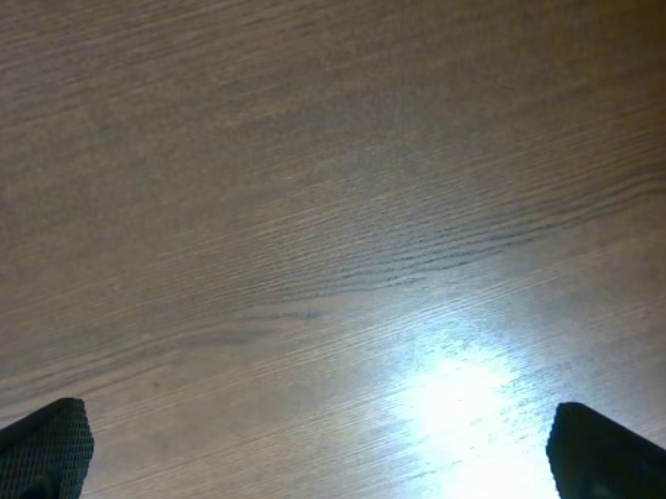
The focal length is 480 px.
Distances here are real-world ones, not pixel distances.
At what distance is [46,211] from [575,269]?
1.191 ft

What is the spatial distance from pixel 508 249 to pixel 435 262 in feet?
0.18

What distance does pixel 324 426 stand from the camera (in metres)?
0.35

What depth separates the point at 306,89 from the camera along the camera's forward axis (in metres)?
0.29

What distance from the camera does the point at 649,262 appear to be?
1.199 ft

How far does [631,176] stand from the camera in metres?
0.35

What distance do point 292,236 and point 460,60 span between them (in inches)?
6.18

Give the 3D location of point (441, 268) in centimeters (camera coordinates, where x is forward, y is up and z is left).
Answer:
(33.6, -1.3, -7.6)

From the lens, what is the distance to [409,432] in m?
0.36

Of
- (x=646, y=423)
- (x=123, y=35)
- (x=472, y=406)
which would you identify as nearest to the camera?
(x=123, y=35)

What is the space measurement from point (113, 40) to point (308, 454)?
30.3cm

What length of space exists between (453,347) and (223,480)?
0.19 metres

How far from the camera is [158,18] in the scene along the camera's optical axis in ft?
0.89

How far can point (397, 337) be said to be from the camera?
0.34 meters

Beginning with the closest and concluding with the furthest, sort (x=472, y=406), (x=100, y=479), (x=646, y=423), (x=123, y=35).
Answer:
(x=123, y=35) → (x=100, y=479) → (x=472, y=406) → (x=646, y=423)

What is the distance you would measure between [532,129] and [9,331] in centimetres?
36.6

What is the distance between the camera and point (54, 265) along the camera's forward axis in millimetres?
288

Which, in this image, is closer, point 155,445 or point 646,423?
point 155,445

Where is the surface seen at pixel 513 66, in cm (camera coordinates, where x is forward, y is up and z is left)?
(31.5, 12.0, -11.8)

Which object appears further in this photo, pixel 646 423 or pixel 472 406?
pixel 646 423

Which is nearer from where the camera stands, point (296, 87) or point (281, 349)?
point (296, 87)

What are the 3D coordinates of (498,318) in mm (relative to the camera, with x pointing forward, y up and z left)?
(352, -51, -121)

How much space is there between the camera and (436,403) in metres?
0.36
